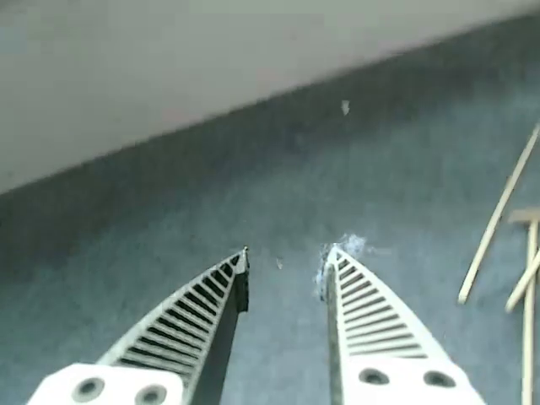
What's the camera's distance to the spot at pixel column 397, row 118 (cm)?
41.9 cm, roughly.
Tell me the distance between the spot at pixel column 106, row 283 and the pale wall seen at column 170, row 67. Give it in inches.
Approximately 9.5 in.
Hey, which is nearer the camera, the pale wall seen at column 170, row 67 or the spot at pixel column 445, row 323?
The spot at pixel column 445, row 323 is closest.
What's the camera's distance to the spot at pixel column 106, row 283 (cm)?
Roughly 42.0 cm.
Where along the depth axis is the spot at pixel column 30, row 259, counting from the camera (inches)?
Around 18.2 in.
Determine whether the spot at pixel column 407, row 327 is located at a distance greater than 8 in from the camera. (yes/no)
No
